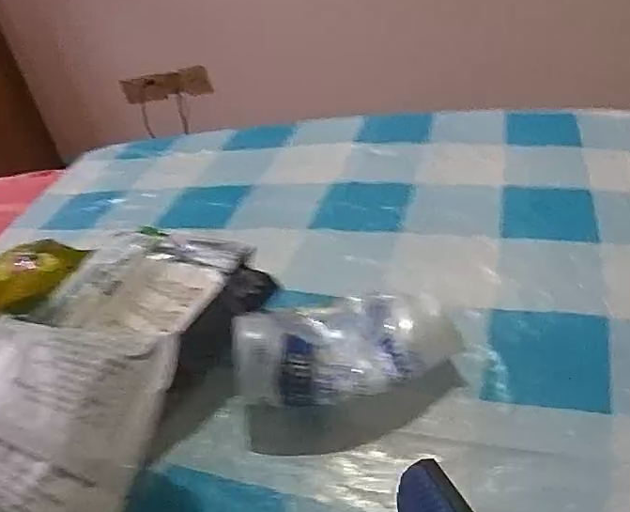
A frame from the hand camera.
Need depth of point (505, 303) from the camera. Answer in cm.
Answer: 26.5
What's the extra depth of point (593, 260) beyond point (446, 322)? Answer in cm.
Answer: 4.5
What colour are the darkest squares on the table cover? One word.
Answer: Blue
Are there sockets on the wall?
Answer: Yes, there are sockets on the wall.
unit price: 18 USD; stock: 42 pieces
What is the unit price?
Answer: The unit price is 18 USD.
How far does the crushed bottle @ (341, 351) lie from the point of view of this shot? Answer in cm.
Answer: 22.9
Camera-wise, point (313, 59) or point (123, 252), which is closer?
Answer: point (123, 252)
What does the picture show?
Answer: A crumpled clear plastic bottle and some packets lie on a table with a blue-and-white checked cover, near a wall with sockets.
